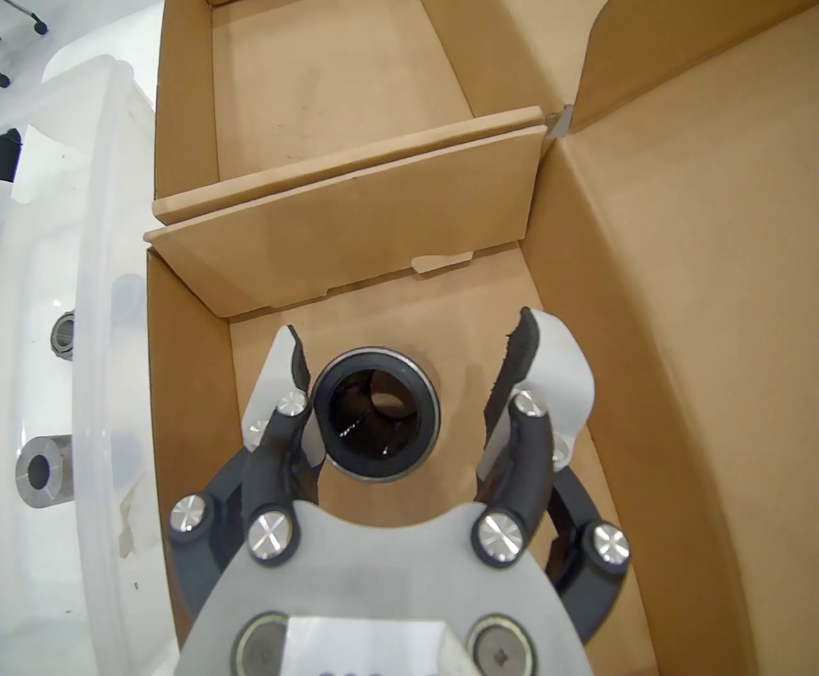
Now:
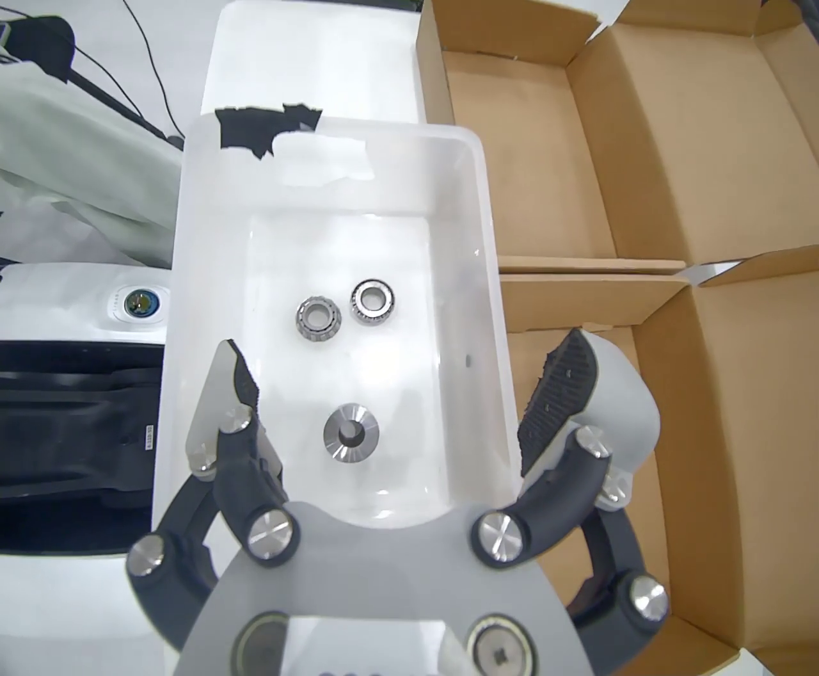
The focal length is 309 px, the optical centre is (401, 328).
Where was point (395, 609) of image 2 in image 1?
on the gripper
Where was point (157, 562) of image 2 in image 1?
on the gripper
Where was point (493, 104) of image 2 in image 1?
[300, 29]
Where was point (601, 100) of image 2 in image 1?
out of view
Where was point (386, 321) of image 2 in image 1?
hidden
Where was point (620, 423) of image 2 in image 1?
moved
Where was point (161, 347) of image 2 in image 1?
hidden
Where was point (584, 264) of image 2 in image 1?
[330, 160]
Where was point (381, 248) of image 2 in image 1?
hidden
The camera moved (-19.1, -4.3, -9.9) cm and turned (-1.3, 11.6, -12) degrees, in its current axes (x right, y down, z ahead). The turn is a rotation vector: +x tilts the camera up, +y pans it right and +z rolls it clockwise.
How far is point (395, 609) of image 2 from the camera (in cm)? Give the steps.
Match in image 1: it moves with the camera, so can't triangulate
Estimated depth ≈ 4.9 cm
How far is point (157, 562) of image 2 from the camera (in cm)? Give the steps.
Match in image 1: it moves with the camera, so can't triangulate
Estimated depth ≈ 6.3 cm
